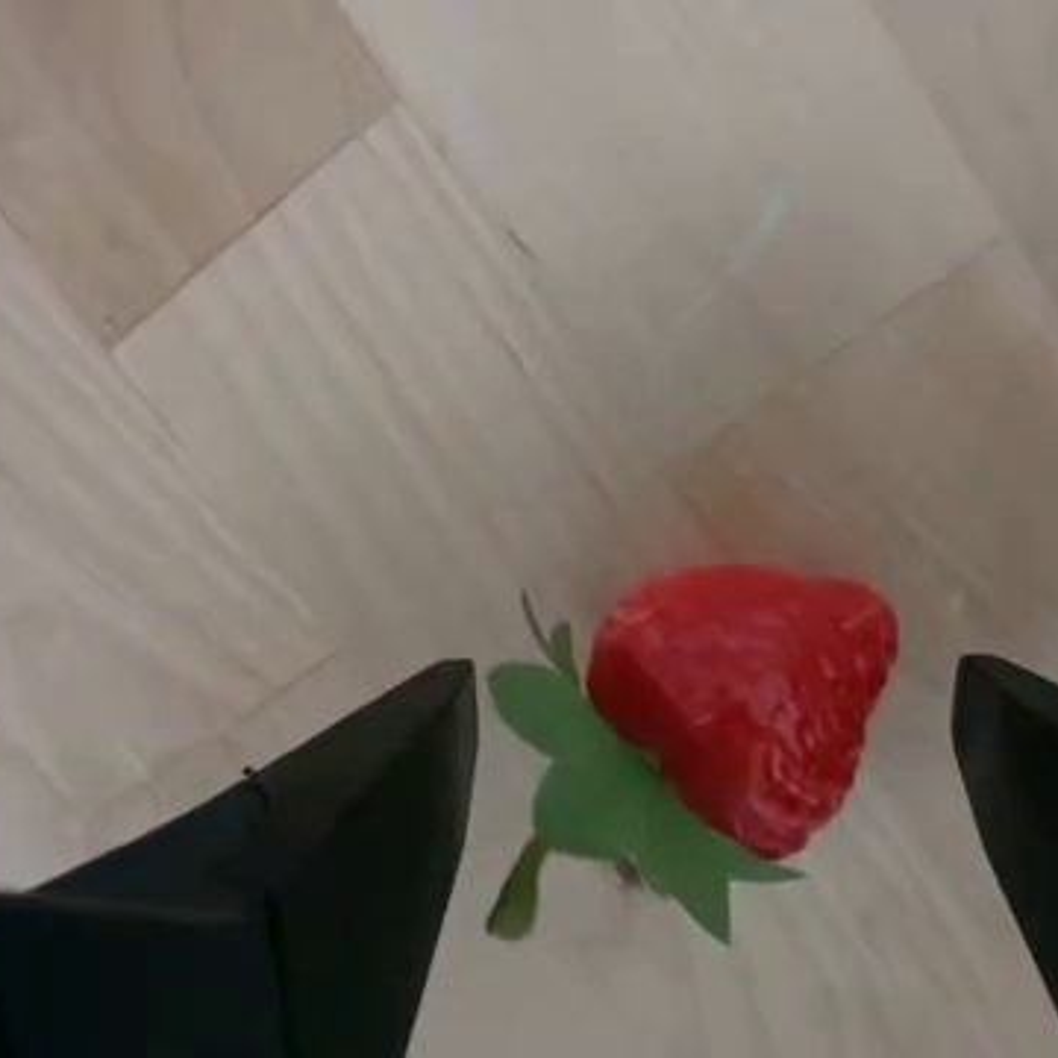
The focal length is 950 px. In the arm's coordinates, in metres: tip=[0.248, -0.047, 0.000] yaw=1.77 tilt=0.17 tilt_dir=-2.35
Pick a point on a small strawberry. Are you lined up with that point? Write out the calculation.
Small strawberry: pixel (706, 750)
Going straight down, the gripper lands at: (712, 694)
Gap right in the image: about -0.001 m
Gap up in the image: about 0.001 m
Image right, in the arm's axes = (cos(yaw), sin(yaw)) = (cos(1.77), sin(1.77)) = (-0.198, 0.980)
Image up, in the arm's axes = (-sin(yaw), cos(yaw)) = (-0.980, -0.198)
Move = gap right * image right + gap up * image up = -0.001 * (-0.198, 0.980) + 0.001 * (-0.980, -0.198) = (-0.001, -0.001) m
Goal = tip + move = (0.248, -0.047) + (-0.001, -0.001) = (0.247, -0.048) m
Distance to move = sqrt((-0.001)^2 + (-0.001)^2) = 0.001 m
Lined up (within 0.02 m)? 0.001 < 0.02, so yes
